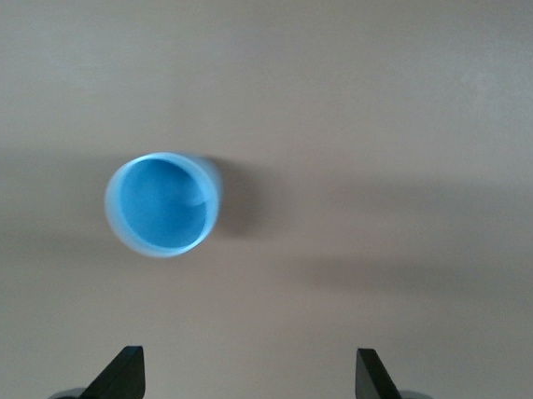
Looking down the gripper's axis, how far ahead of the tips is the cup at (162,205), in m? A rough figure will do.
About 0.21 m.
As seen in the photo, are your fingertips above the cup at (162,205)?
No.
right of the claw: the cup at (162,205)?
no
